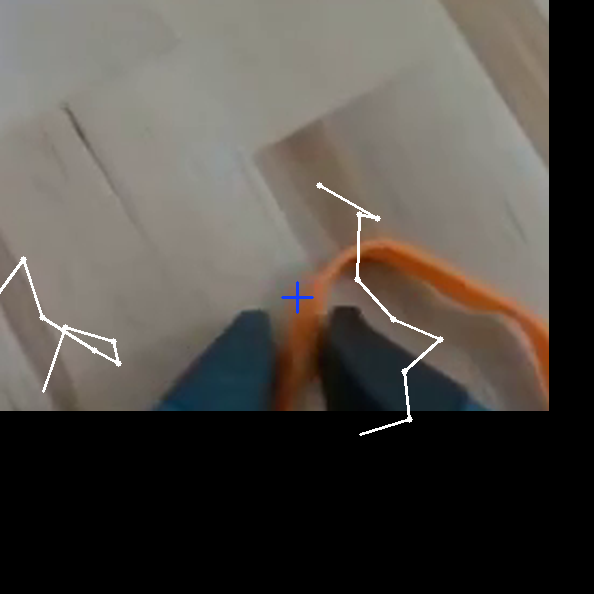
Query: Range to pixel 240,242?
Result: The depth is 10.9 centimetres.
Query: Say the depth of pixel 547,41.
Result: 12.3 centimetres from the camera.
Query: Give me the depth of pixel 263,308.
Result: Somewhere near 10.8 centimetres.
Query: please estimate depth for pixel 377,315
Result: I'd estimate 11.1 centimetres.
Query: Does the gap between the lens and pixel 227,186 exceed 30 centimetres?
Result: Nope
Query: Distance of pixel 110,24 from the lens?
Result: About 11.2 centimetres from the camera.
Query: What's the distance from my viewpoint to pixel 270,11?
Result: Around 11.7 centimetres.
